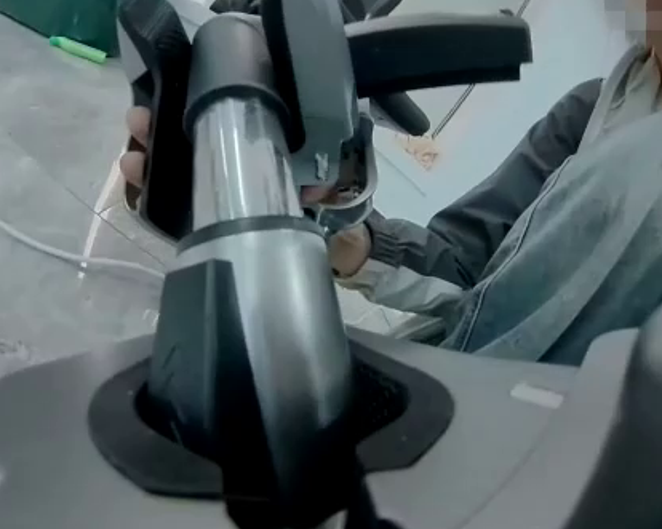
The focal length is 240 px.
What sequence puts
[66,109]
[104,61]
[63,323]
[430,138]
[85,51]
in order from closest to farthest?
[63,323], [66,109], [85,51], [104,61], [430,138]

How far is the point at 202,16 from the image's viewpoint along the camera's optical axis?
644 mm

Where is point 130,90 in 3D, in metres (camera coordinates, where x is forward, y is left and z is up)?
(0.461, 0.627, 0.547)

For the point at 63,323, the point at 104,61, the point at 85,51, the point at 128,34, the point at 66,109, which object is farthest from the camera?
the point at 104,61

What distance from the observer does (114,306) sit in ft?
0.605

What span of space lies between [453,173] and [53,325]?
173.9 centimetres

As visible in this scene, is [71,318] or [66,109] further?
[66,109]

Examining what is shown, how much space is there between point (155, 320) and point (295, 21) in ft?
0.918

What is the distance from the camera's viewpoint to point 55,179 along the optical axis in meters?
0.173

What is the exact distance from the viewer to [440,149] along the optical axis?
1339mm

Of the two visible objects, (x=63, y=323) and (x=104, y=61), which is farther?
(x=104, y=61)

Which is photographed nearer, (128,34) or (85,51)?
(128,34)

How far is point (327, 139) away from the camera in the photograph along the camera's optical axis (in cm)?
10.6

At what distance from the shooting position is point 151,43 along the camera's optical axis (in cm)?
5.7

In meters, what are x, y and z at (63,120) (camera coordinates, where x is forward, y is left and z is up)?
(0.212, 0.482, 0.244)

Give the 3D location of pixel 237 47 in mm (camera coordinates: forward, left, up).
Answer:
(69, 34, 90)

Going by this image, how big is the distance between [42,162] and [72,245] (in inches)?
6.51

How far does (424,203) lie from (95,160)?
5.118 ft

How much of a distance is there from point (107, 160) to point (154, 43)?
0.370m

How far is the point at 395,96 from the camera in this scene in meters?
0.449

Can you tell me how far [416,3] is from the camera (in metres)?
0.861

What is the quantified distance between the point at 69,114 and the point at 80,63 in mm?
477

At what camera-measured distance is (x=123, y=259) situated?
0.219 m
